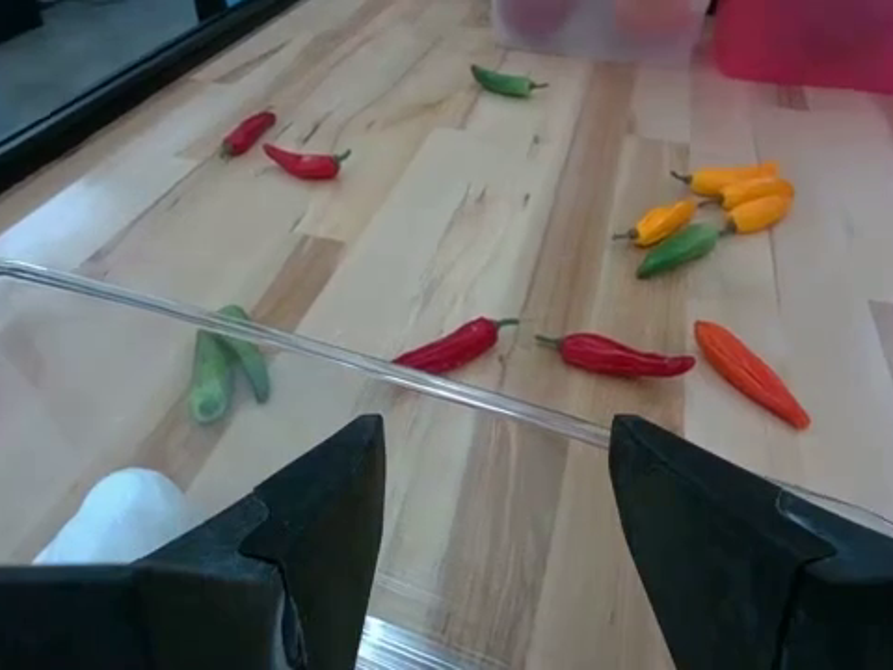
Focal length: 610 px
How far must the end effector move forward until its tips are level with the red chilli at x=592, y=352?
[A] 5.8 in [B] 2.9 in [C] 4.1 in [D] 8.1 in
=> [A] 5.8 in
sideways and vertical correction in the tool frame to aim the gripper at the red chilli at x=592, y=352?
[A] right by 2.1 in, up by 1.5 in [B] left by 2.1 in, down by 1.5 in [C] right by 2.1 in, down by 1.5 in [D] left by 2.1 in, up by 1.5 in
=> [C] right by 2.1 in, down by 1.5 in
